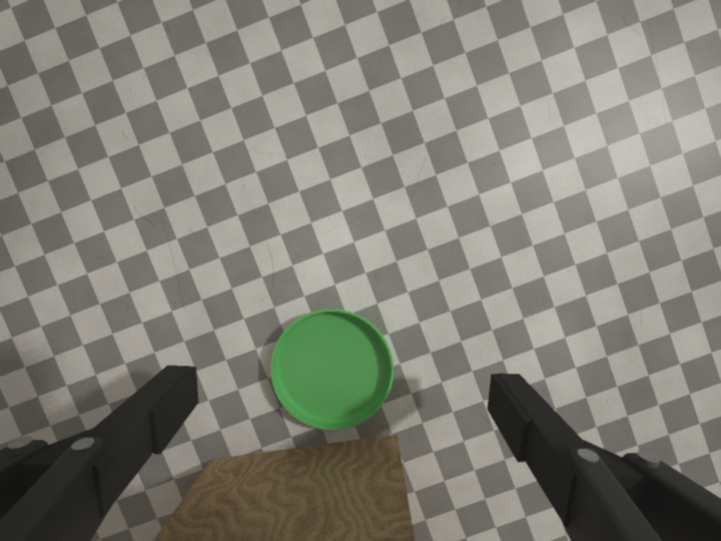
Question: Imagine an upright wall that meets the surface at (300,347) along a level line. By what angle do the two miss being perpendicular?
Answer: About 0 degrees.

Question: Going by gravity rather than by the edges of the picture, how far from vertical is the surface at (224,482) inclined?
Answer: About 0 degrees.

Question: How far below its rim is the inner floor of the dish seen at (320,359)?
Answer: About 0.007 meters.

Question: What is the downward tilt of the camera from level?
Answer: About 86 degrees.

